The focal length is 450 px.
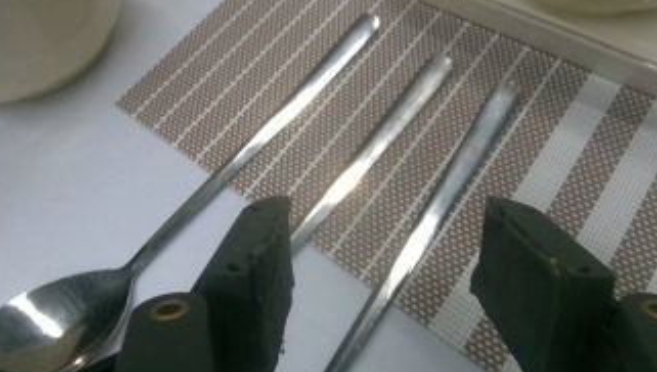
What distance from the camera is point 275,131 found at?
0.554ft

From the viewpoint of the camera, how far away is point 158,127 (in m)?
0.179

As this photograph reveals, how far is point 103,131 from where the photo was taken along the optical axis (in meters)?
0.183

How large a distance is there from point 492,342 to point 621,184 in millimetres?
67

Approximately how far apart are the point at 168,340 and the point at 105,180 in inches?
5.08

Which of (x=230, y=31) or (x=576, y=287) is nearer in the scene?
(x=576, y=287)

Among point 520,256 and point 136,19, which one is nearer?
point 520,256

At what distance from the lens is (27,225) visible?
16.8 centimetres

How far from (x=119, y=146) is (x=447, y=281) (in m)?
0.134

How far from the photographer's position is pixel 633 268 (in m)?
0.127

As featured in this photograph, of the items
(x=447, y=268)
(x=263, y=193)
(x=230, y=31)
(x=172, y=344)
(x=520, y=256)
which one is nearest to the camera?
(x=172, y=344)

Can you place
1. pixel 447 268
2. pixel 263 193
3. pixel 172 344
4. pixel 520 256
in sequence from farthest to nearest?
pixel 263 193 → pixel 447 268 → pixel 520 256 → pixel 172 344

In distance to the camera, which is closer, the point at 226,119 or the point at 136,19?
the point at 226,119

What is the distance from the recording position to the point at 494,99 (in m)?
0.160

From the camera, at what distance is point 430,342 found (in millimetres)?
127

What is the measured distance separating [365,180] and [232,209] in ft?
0.156

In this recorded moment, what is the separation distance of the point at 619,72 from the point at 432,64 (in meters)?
0.063

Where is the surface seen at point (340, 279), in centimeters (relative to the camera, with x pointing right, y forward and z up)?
(0.4, 14.0, -3.0)

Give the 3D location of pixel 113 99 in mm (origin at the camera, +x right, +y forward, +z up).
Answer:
(-89, 190, 36)

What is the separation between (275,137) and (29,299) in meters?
0.096

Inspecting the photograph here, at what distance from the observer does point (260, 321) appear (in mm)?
74

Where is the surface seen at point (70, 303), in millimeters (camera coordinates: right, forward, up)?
(-83, 144, -38)

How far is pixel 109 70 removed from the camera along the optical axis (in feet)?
0.648
